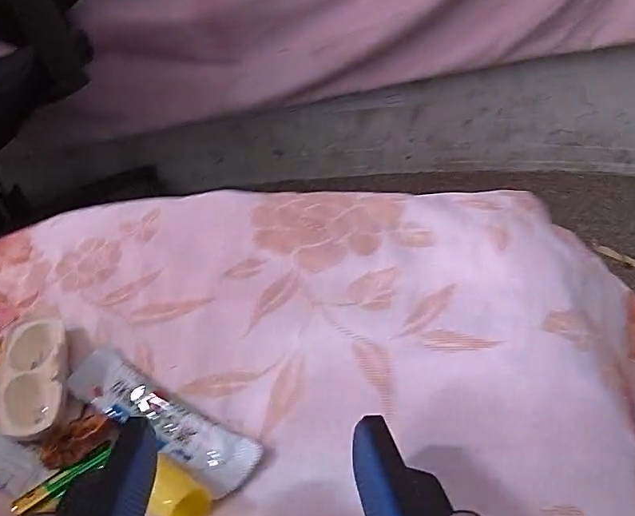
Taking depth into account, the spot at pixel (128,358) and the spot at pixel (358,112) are 0.910 m apart.
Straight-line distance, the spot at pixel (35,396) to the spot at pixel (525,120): 1.064 m.
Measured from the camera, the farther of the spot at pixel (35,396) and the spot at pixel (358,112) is the spot at pixel (358,112).
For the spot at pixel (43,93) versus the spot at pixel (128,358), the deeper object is the spot at pixel (43,93).
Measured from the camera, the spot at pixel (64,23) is 0.539 m away.
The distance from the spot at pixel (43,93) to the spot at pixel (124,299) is 0.539 m.
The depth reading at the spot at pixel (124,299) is 0.191 m.
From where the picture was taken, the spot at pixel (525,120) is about 0.982 m away.
